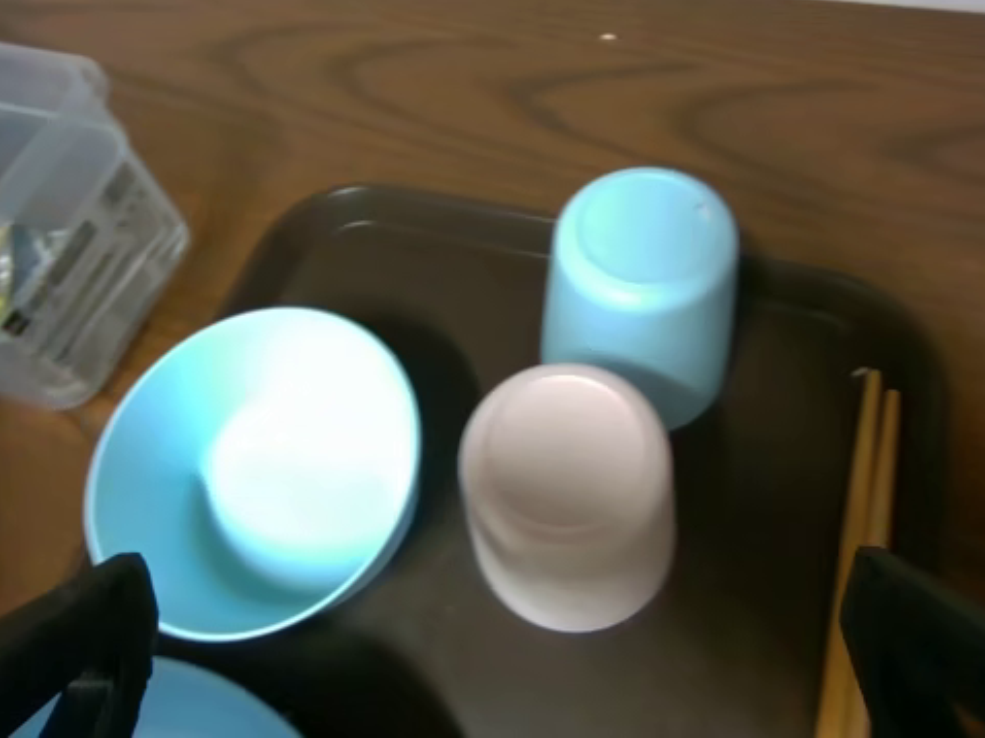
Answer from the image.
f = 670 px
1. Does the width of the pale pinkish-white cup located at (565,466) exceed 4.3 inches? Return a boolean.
false
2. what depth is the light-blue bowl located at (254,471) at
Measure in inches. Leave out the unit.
10.9
